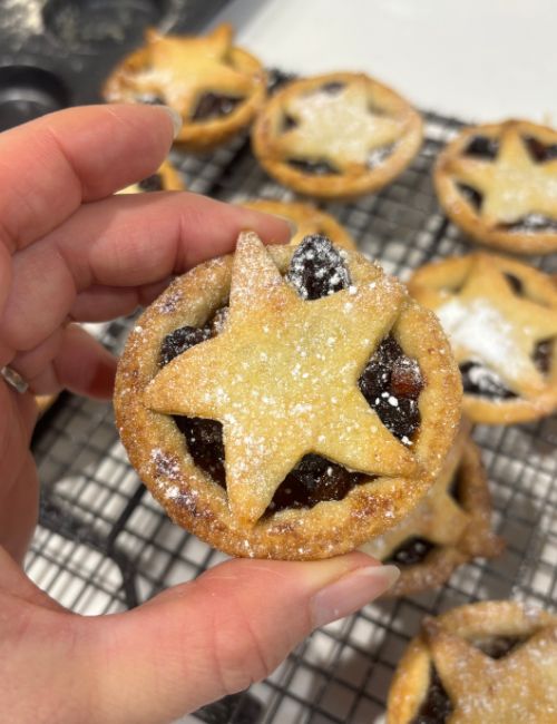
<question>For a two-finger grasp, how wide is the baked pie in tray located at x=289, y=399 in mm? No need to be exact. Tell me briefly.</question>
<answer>About 67 mm, judging by the image.</answer>
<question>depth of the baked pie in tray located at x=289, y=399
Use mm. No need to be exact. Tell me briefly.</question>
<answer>Close to 213 mm.</answer>
